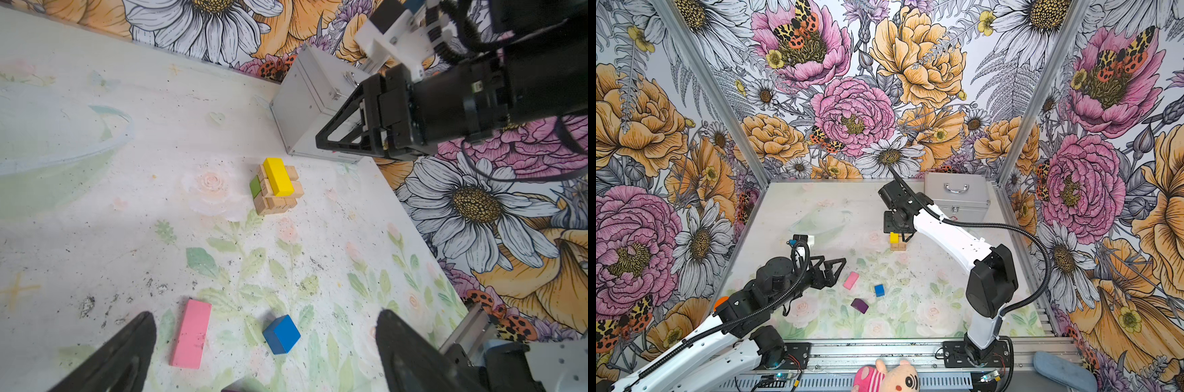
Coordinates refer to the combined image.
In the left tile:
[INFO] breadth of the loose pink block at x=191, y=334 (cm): 3.0
